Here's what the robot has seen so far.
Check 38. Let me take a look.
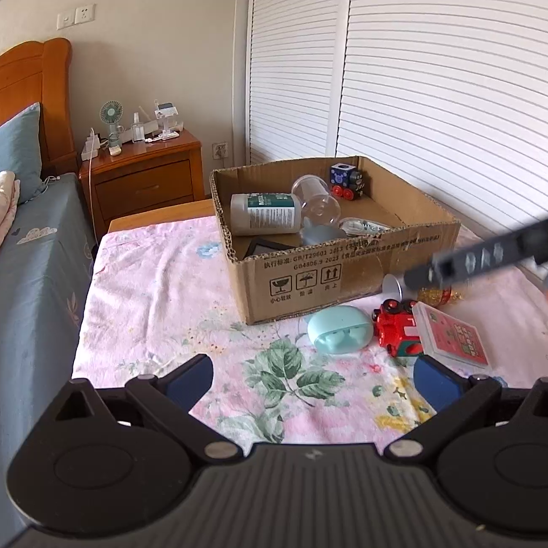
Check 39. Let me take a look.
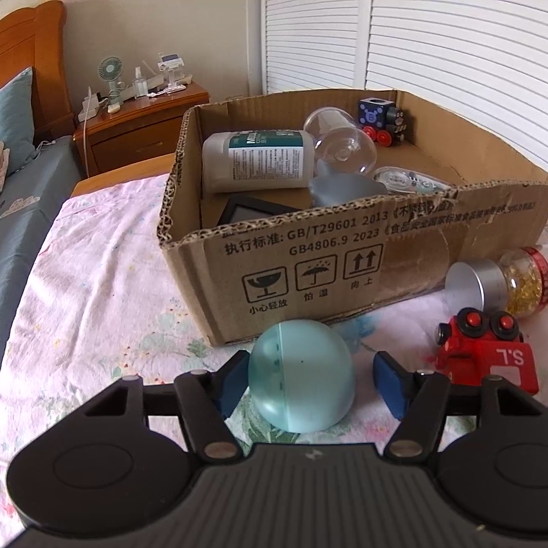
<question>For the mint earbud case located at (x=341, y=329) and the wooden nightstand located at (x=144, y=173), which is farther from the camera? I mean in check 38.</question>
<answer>wooden nightstand</answer>
